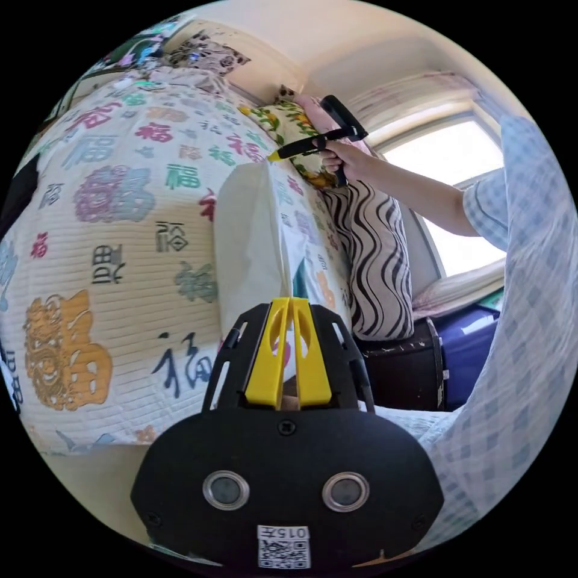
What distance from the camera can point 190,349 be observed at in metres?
0.227

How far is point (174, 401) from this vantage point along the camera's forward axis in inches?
7.08

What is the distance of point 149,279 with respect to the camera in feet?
0.672

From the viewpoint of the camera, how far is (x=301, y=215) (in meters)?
0.648

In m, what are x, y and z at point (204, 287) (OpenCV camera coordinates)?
(-0.153, -0.013, 0.274)

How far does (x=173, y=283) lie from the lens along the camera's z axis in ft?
0.768

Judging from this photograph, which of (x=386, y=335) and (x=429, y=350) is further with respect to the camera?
(x=386, y=335)

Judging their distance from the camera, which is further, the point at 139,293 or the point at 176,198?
the point at 176,198

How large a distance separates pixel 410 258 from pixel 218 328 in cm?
116.7

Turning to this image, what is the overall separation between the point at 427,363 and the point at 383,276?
0.406 metres

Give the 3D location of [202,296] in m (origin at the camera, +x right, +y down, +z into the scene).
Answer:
(-0.152, 0.003, 0.268)

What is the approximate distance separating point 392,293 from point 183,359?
747 millimetres

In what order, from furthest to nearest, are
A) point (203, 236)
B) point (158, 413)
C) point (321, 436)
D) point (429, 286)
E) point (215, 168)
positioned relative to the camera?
point (429, 286) → point (215, 168) → point (203, 236) → point (158, 413) → point (321, 436)

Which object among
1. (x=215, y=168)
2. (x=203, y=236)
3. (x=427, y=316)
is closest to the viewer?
(x=203, y=236)

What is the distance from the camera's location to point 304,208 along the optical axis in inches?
27.64

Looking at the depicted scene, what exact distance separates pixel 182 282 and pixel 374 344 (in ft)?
2.382

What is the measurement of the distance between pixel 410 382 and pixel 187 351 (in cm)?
76.3

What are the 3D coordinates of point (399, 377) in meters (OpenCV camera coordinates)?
(0.437, 0.332, 0.555)

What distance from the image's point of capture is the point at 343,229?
37.12 inches

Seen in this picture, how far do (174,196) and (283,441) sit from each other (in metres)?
0.403

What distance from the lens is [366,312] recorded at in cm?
66.1

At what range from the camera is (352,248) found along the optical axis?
2.525 ft
